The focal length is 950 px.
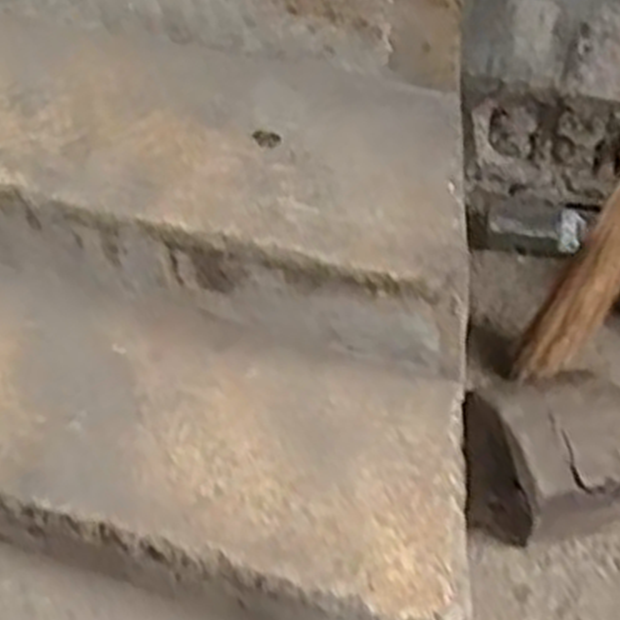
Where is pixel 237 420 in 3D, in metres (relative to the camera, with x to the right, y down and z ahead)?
(-0.103, 0.158, 1.363)

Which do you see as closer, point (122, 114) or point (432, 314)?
point (432, 314)

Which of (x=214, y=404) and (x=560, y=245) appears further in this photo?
(x=560, y=245)

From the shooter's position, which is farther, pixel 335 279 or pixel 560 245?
pixel 560 245

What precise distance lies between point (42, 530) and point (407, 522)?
1.674ft

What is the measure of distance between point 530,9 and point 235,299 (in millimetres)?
612

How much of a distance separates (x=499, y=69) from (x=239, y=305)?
0.555 m

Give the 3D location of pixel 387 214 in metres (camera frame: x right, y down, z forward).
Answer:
(0.106, -0.131, 1.307)

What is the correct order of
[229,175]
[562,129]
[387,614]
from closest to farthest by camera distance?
[387,614], [229,175], [562,129]

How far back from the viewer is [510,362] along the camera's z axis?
5.009 ft

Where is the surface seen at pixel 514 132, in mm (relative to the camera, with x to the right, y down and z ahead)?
(355, -309, 1656)

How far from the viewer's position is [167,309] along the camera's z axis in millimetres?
1467

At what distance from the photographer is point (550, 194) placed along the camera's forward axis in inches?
66.09

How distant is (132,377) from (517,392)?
584 millimetres

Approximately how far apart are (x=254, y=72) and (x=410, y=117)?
0.262 m

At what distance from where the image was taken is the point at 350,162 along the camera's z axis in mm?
1366

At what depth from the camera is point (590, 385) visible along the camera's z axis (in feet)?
4.756

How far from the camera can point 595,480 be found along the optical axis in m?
1.218

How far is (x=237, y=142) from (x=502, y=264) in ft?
1.782

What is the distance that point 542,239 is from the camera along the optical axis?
163.5 cm

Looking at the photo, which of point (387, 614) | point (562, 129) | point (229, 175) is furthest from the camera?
point (562, 129)

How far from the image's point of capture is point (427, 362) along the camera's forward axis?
136.4cm

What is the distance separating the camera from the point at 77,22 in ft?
5.091
